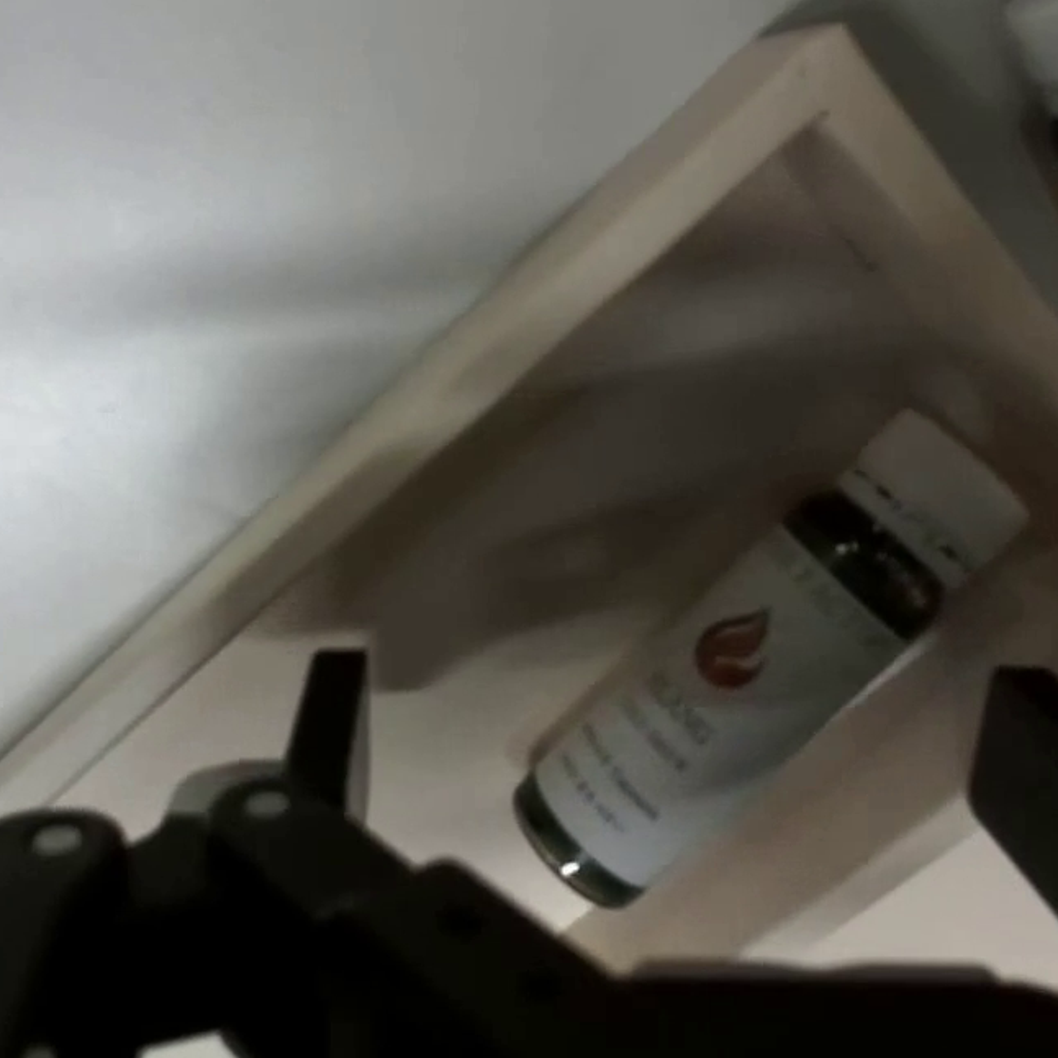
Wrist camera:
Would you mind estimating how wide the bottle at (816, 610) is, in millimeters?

23 millimeters

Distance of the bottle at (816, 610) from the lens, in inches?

6.1 inches

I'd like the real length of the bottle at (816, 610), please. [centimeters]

7.9 centimeters

